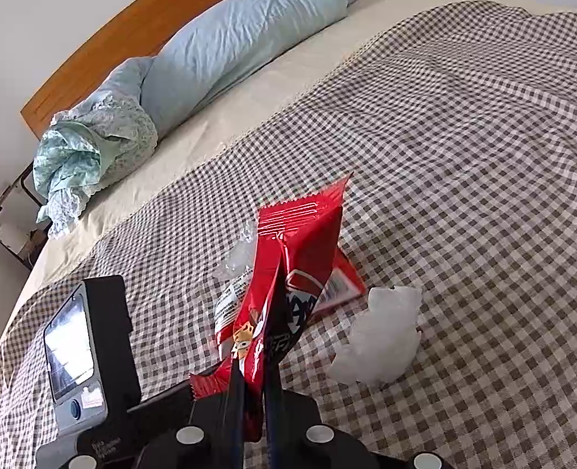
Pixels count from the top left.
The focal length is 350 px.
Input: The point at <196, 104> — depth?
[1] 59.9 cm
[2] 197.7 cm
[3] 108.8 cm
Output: [3]
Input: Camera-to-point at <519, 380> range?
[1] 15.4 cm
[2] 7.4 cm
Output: [1]
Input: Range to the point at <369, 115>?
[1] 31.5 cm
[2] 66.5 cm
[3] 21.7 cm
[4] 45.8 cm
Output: [4]
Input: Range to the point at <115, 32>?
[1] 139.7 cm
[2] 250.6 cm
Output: [1]
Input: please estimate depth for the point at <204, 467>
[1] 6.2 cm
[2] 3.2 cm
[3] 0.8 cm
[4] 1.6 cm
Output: [1]
